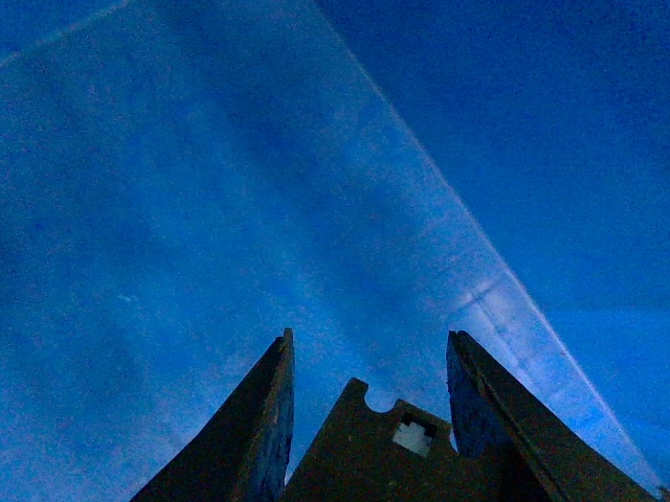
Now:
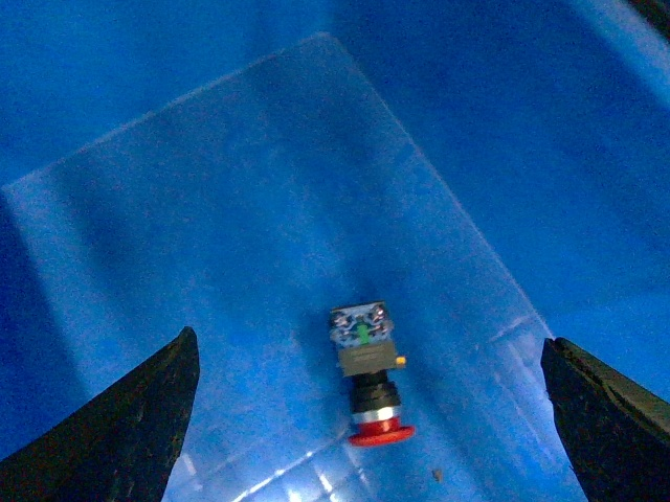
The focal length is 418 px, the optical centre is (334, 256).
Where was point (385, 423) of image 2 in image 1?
hidden
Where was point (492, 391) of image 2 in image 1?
hidden
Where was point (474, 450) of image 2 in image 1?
hidden
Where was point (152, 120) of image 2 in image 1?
[16, 64]
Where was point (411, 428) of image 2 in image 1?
hidden
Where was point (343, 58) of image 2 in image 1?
out of view
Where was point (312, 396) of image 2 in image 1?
hidden
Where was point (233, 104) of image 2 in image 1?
[137, 41]
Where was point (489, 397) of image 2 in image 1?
hidden
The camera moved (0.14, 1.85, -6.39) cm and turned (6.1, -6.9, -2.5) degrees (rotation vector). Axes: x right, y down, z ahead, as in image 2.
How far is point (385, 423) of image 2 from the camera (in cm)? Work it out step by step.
Same point in image 1: hidden, so can't triangulate
Estimated depth ~ 22.2 cm
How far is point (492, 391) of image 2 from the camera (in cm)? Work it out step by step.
Same point in image 1: hidden, so can't triangulate
Estimated depth ~ 26.0 cm
